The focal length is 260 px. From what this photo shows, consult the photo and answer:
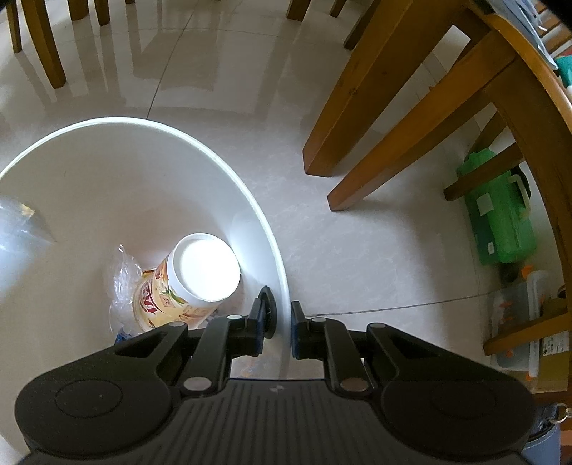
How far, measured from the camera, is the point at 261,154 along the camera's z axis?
48.0 centimetres

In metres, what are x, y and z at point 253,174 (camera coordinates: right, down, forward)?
(-0.045, -0.128, 0.463)

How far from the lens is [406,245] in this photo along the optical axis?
0.505 m

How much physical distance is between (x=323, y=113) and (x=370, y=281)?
1.002 feet

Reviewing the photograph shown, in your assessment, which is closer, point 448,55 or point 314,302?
point 314,302

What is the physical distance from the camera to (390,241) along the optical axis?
0.496 m

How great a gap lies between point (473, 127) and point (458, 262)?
2.308 ft

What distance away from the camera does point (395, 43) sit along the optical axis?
0.665ft

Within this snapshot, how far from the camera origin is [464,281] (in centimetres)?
53.1

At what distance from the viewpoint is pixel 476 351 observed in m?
0.488

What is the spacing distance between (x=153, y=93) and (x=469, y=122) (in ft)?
3.754

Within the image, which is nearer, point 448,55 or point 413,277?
point 413,277

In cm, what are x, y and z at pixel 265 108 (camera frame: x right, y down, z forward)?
(-2.8, -29.7, 52.0)

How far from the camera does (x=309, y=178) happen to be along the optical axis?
1.604 ft

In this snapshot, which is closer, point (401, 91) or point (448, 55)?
point (401, 91)

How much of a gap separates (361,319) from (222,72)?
627 mm

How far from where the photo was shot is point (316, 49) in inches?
25.94

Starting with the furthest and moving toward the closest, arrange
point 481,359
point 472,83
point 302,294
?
point 481,359, point 302,294, point 472,83

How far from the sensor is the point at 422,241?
52.1 cm

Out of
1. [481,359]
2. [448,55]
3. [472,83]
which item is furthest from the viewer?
[448,55]

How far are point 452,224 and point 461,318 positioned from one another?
0.785ft

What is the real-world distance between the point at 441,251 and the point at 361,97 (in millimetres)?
417

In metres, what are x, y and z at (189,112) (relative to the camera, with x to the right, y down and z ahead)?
(-0.183, -0.275, 0.474)
